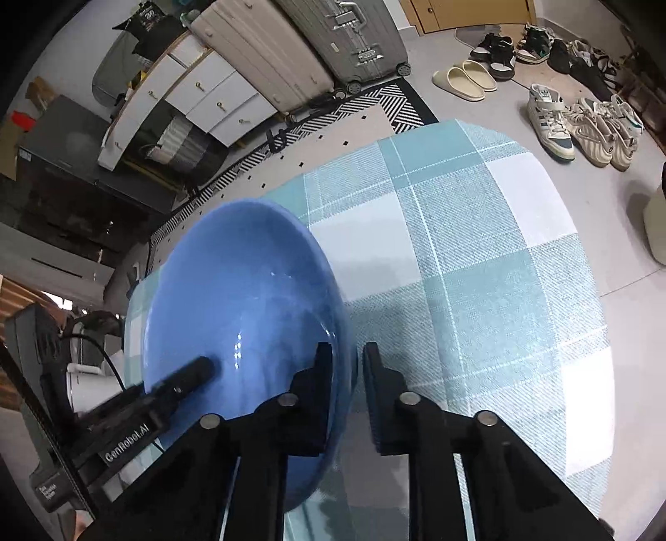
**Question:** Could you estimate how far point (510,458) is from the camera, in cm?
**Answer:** 4.7 cm.

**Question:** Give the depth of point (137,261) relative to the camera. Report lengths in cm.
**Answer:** 161.0 cm.

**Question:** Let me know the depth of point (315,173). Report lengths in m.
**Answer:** 0.226 m.

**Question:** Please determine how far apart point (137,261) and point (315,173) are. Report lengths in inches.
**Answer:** 86.8 in.

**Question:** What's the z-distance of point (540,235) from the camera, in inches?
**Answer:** 5.1 in.

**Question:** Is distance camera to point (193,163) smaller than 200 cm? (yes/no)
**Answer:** Yes.

